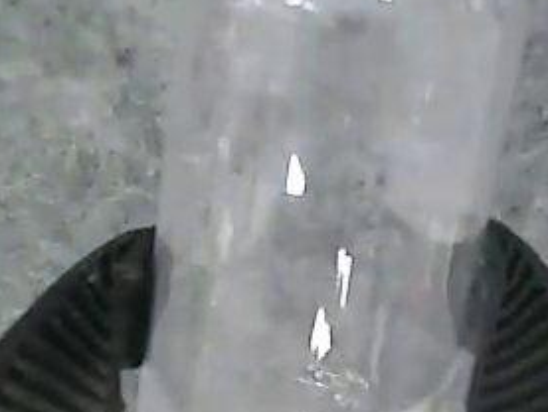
please estimate depth for pixel (x=517, y=82)
[a] 9 centimeters
[b] 16 centimeters
[c] 30 centimeters
[b] 16 centimeters

At what distance from the camera does pixel (x=119, y=98) appear?
[a] 43 centimeters
[b] 10 centimeters
[c] 16 centimeters
[d] 26 centimeters
[c] 16 centimeters

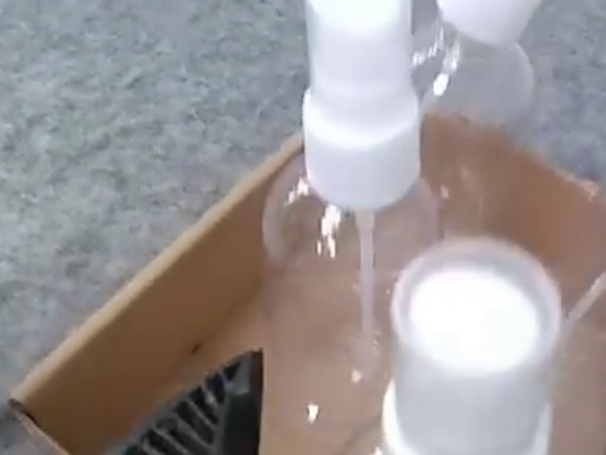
please estimate depth for pixel (x=236, y=233)
[a] 26 centimeters
[b] 12 centimeters
[a] 26 centimeters

At what distance from the camera does pixel (x=43, y=198) appear?
[a] 10 centimeters
[b] 18 centimeters
[c] 32 centimeters
[c] 32 centimeters

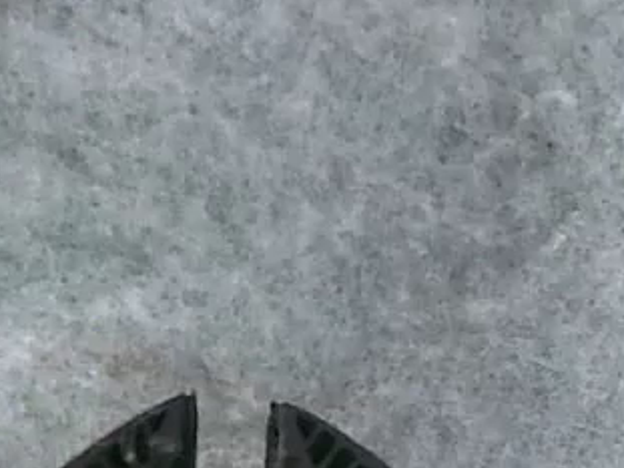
please estimate depth for pixel (x=610, y=388)
[a] 11 centimeters
[b] 8 centimeters
[c] 5 centimeters
[d] 15 centimeters
[d] 15 centimeters

At what distance from the camera does pixel (x=478, y=384) appear?
[a] 15 centimeters
[b] 7 centimeters
[a] 15 centimeters

